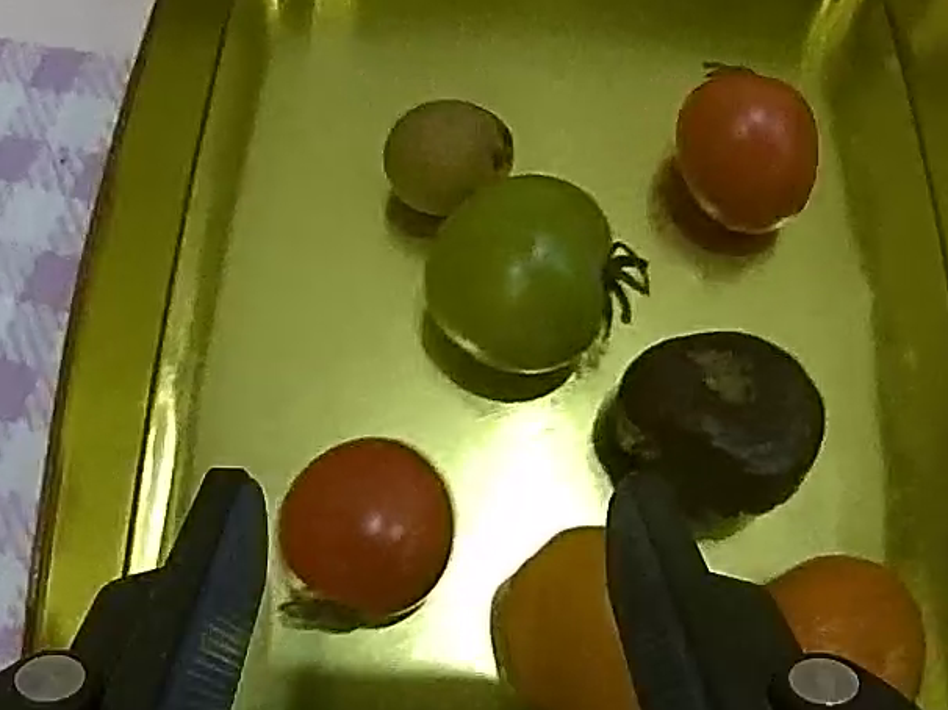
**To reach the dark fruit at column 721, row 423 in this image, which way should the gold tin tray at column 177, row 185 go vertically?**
Down

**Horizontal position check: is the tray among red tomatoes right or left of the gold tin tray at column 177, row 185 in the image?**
Right

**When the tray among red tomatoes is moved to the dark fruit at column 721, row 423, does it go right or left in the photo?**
Right

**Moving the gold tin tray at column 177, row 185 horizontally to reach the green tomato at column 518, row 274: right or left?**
Right

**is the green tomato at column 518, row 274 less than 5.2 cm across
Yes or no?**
Yes

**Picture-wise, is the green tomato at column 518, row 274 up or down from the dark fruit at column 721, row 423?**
Up

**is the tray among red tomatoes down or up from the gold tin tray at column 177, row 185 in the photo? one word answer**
Up

